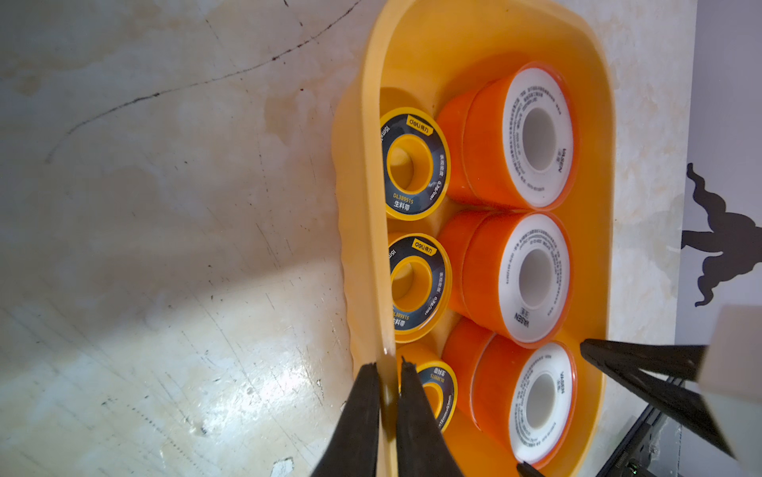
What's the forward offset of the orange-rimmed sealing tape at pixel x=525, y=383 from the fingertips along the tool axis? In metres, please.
0.037m
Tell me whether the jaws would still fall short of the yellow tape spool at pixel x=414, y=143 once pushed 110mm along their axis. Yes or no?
no
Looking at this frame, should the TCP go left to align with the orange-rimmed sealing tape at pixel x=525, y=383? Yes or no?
no
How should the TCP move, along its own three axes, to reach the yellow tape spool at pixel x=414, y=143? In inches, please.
0.6in right, then 2.5in up, then 3.2in forward
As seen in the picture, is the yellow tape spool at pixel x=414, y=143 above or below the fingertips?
above
